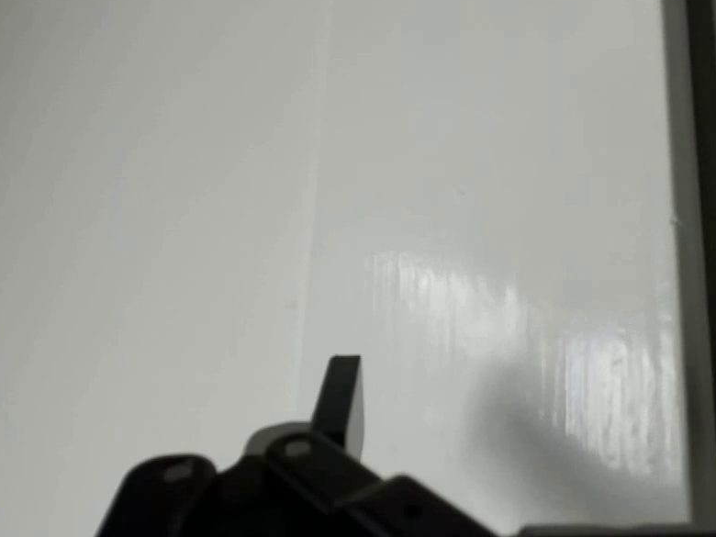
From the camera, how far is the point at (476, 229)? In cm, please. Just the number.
21.6

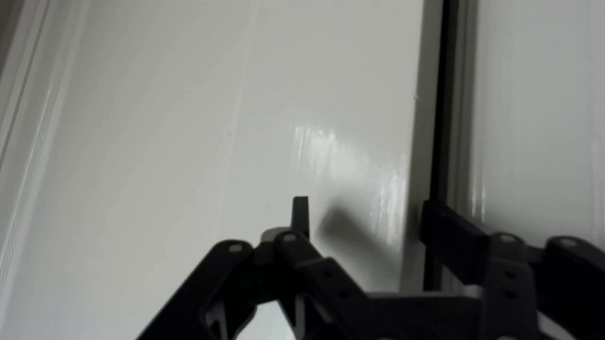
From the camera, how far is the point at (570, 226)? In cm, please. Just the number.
14.4

